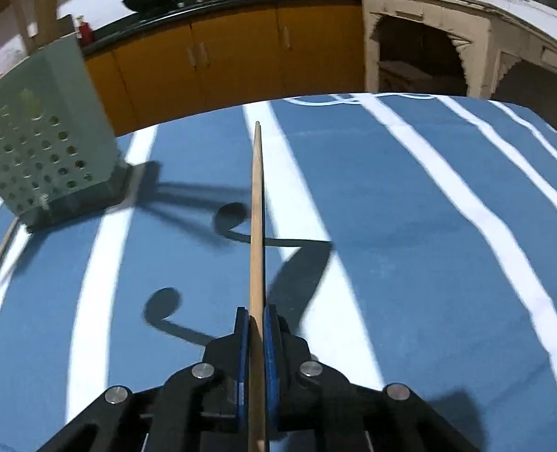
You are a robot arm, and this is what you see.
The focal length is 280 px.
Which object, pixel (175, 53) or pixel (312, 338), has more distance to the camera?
pixel (175, 53)

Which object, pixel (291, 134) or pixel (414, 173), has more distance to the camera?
pixel (291, 134)

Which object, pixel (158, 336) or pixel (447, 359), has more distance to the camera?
pixel (158, 336)

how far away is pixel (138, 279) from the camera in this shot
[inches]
6.0

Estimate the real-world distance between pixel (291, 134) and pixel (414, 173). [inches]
4.5

